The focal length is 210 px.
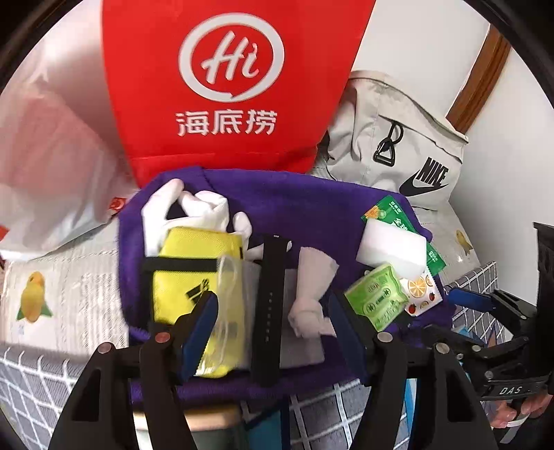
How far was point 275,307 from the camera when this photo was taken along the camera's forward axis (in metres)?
0.161

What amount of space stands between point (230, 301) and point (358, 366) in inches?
3.77

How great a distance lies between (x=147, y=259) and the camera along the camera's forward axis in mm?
134

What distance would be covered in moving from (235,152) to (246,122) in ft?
0.126

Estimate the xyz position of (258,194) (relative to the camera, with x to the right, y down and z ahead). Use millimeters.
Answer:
(-17, -51, 232)

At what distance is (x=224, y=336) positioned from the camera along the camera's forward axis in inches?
5.00

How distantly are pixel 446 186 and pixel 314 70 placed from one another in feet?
1.074

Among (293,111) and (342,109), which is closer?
(293,111)

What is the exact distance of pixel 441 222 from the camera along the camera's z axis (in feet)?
1.102

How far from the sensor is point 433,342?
111mm

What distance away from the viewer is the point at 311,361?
0.496ft

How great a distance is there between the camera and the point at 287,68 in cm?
13.7

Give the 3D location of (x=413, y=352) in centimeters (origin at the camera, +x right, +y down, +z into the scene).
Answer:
(5.8, 4.6, 6.4)

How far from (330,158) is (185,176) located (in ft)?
0.684

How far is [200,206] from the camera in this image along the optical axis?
0.552 ft

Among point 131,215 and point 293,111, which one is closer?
point 131,215

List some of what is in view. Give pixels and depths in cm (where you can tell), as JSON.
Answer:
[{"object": "white logo", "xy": [232, 76], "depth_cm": 13.6}, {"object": "long black perforated watch strap", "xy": [272, 305], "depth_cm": 16.2}, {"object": "clear plastic bag", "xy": [230, 298]}, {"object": "black band", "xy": [185, 264]}, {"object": "crumpled white tissue", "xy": [313, 291], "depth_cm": 17.5}]

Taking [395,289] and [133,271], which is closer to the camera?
[133,271]
